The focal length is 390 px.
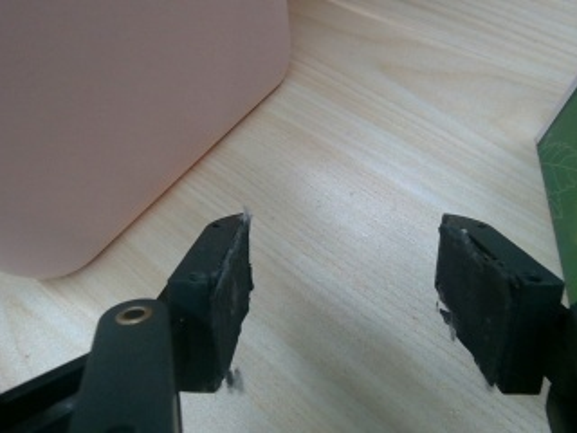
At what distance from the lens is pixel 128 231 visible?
0.15 metres

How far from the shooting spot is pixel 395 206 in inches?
5.79

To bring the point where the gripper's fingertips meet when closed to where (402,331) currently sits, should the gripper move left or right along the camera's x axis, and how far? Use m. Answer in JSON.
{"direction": "right", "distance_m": 0.022}

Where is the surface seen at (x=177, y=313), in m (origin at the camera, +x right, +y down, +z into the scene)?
(-0.019, 0.017, 0.070)

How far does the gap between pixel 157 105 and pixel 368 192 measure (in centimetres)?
8.2

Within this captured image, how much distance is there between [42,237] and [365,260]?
105 mm

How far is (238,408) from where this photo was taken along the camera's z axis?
120mm

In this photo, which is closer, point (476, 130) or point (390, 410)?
point (390, 410)

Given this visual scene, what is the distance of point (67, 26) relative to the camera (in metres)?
0.10

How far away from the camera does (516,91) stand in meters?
0.17

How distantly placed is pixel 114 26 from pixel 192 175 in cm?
6.7

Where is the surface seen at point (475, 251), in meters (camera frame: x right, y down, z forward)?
(0.038, 0.007, 0.078)

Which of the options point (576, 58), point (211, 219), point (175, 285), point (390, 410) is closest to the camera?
point (175, 285)

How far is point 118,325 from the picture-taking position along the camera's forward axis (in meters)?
0.06

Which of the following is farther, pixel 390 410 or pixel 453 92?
pixel 453 92

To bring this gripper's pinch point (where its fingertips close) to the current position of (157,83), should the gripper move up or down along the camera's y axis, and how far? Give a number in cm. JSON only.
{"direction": "up", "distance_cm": 4.9}

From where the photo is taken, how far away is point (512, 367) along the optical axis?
0.07 metres

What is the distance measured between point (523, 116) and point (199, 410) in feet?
0.55

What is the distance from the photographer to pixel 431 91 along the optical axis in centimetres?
17.3

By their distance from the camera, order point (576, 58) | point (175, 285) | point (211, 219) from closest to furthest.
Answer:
point (175, 285) < point (211, 219) < point (576, 58)

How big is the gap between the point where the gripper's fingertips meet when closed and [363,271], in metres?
0.03

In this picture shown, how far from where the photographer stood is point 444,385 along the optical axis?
11.6cm

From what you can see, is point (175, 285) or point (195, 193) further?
point (195, 193)

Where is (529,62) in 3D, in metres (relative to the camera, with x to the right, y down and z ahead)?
(0.112, -0.072, 0.175)

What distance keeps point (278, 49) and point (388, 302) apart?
111 millimetres

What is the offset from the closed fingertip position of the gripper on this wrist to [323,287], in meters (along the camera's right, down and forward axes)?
(-0.003, 0.018, 0.023)

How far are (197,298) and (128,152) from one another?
8.2cm
